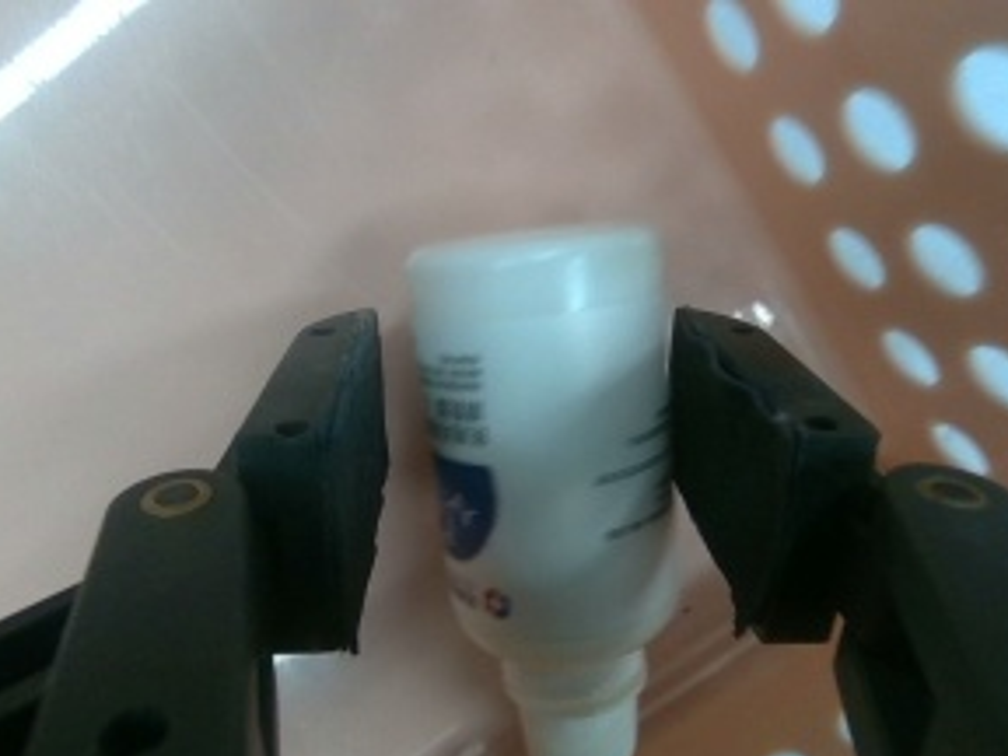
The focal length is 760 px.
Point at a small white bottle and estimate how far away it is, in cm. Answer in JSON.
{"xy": [540, 302], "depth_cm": 8.7}
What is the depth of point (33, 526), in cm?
11.3
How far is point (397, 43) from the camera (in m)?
0.100
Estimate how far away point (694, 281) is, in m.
0.113
